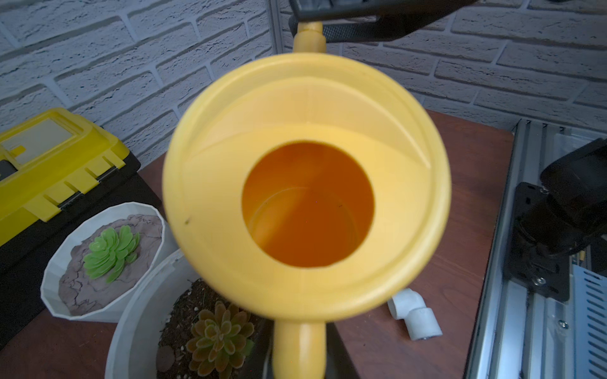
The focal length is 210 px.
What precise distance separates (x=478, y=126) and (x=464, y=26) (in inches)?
8.24

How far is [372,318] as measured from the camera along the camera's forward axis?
0.303 metres

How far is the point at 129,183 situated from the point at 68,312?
20.7 cm

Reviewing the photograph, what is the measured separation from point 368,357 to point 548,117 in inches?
25.24

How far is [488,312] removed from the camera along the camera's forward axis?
11.56 inches

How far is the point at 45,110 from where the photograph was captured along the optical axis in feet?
1.282

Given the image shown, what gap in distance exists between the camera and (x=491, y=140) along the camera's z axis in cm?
48.4

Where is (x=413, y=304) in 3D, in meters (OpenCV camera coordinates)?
(0.151, 0.135, 0.281)

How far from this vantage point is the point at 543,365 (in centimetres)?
25.9

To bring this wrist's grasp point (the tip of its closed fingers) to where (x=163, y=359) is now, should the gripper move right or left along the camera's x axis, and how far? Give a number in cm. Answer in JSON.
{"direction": "left", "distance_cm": 13.4}

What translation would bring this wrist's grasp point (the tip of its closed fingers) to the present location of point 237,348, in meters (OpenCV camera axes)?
(-0.058, 0.084, 0.105)

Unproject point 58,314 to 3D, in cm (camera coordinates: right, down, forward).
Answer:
(-25.2, 11.6, 22.2)

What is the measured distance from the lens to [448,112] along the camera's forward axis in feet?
1.957

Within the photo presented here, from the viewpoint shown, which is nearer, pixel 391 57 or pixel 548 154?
pixel 548 154

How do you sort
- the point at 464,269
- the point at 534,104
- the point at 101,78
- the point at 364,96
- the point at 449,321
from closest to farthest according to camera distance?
the point at 364,96
the point at 449,321
the point at 464,269
the point at 101,78
the point at 534,104

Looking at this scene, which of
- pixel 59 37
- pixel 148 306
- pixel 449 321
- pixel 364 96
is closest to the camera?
pixel 364 96

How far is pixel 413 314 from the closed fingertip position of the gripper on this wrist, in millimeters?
251

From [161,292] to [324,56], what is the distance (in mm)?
258

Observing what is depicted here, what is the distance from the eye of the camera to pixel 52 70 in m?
0.381

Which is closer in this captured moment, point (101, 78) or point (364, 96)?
point (364, 96)

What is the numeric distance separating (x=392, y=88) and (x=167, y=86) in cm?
63.6

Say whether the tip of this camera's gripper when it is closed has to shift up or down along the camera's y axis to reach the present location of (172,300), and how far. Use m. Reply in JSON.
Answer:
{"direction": "down", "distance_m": 0.059}

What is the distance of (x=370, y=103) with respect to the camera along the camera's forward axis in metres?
0.067

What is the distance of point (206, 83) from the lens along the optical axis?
62.1 centimetres

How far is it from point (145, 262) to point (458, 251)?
0.463 m

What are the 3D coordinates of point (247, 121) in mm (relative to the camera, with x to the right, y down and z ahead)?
(-16, -22, 66)

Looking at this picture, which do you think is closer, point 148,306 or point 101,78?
point 148,306
